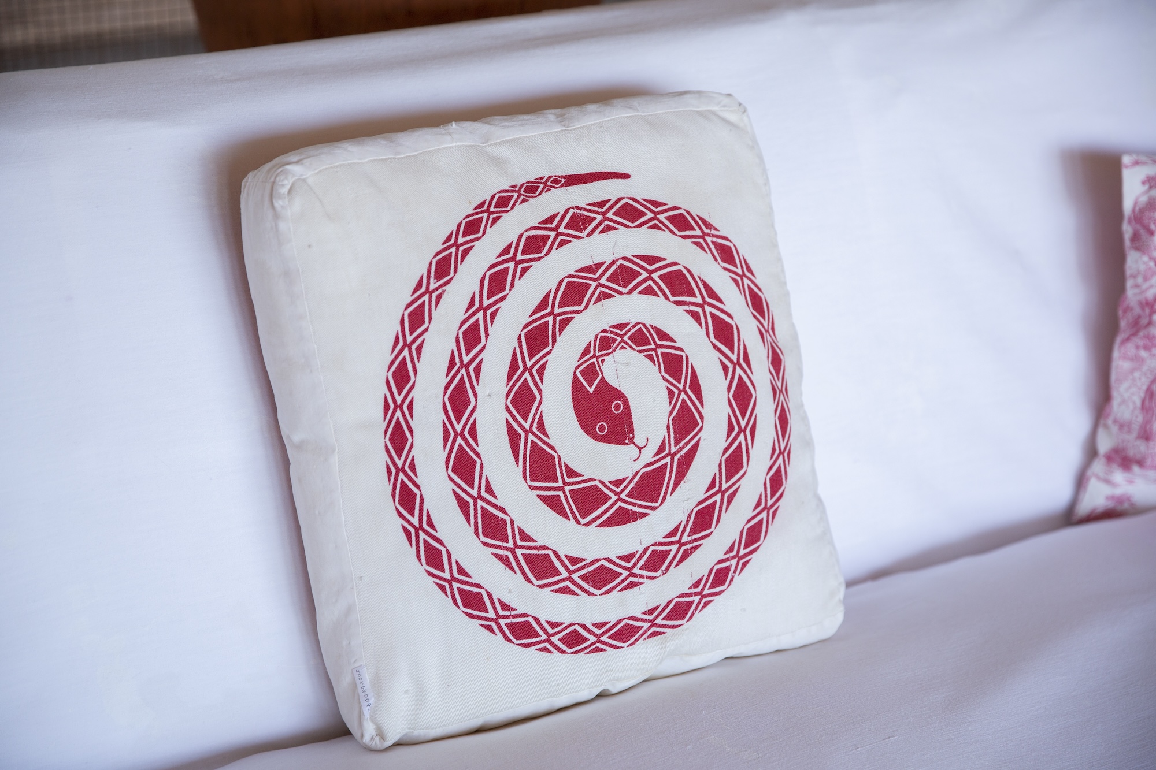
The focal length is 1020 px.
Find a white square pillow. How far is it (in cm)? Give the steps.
Pixel: (538, 407)
Edge pixels: (492, 121), (580, 698)
Apparent size = √((580 − 492)² + (698 − 121)²) = 584 px
True size ≈ 40.0 cm
Depth = focal length × true size ÷ apparent size = 1020 × 40.0 ÷ 584 = 69.9 cm
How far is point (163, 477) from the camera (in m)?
0.73
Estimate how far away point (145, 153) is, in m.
0.75
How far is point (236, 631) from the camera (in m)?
0.74
